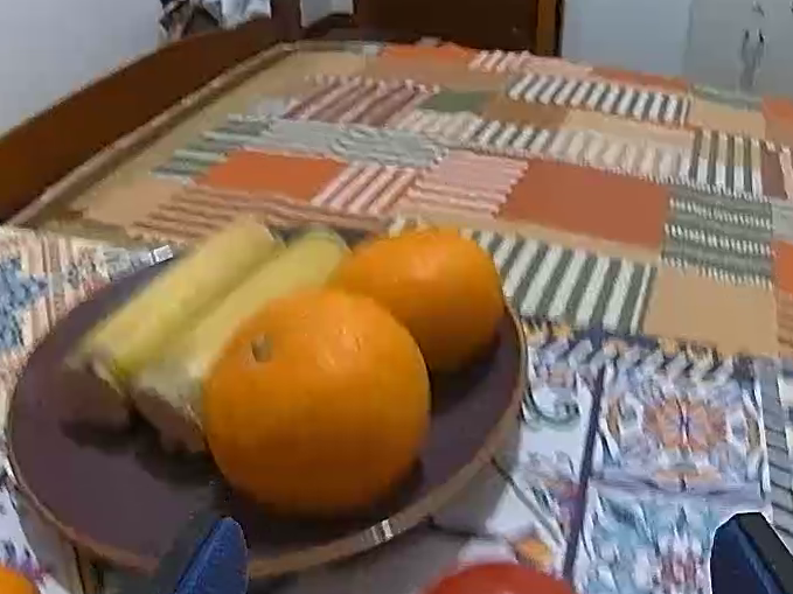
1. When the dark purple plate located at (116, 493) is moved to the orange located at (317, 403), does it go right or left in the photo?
Right.
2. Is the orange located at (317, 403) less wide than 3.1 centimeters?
No.
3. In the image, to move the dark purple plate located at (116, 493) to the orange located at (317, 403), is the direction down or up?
Up.
